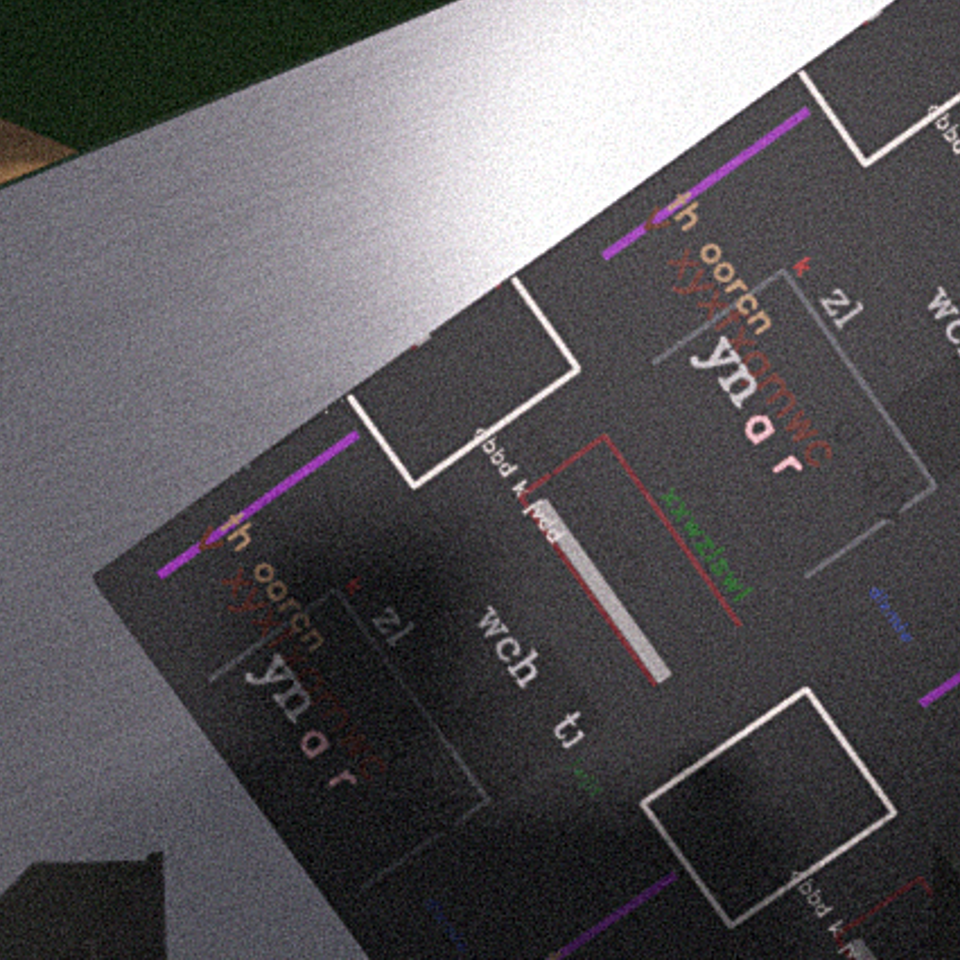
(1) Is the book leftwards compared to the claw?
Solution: no
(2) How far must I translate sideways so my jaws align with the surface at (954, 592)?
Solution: Best guess: 0.079 metres right.
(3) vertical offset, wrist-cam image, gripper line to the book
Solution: 0.026 metres up in the wrist view.
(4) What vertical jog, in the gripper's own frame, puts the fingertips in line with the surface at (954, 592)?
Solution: Around 0.010 metres up, I think.
